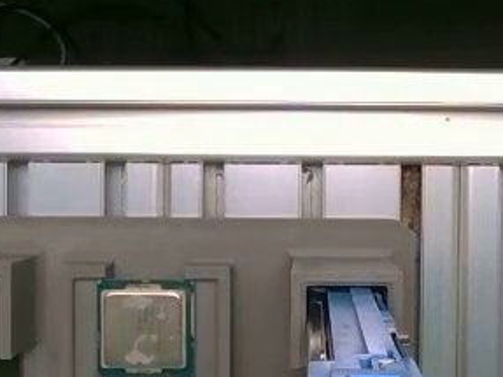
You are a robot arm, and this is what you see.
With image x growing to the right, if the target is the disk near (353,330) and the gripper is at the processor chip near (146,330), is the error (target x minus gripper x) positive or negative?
Positive.
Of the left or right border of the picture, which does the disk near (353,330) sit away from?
Left.
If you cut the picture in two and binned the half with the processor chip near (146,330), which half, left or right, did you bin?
Left.
